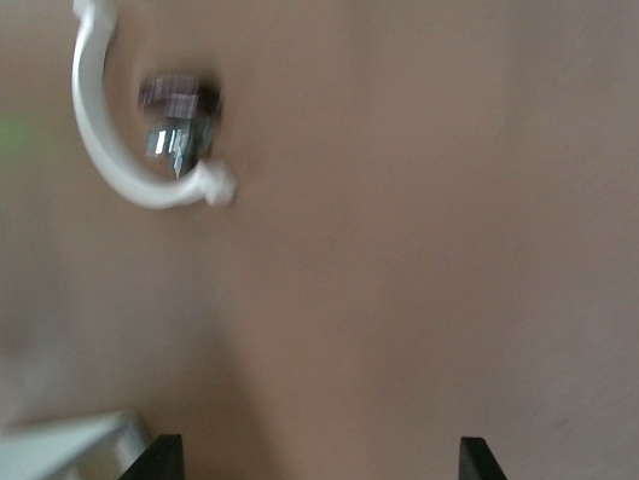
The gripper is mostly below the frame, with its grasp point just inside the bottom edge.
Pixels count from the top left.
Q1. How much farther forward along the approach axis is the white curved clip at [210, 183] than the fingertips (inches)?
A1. ~8.6 inches.

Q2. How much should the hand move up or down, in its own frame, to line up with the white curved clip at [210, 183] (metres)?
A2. Up 0.125 metres.

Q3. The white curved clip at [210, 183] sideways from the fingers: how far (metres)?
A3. Left 0.101 metres.

